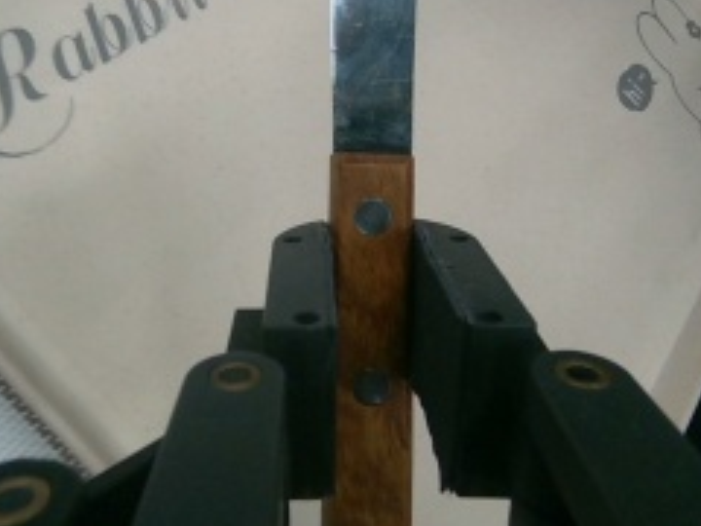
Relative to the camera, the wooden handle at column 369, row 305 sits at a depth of 10 cm.
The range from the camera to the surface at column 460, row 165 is 23 cm.
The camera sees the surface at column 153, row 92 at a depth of 18 cm.
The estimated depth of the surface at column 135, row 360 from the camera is 16 cm.
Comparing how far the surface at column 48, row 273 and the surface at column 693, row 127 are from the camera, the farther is the surface at column 693, row 127.
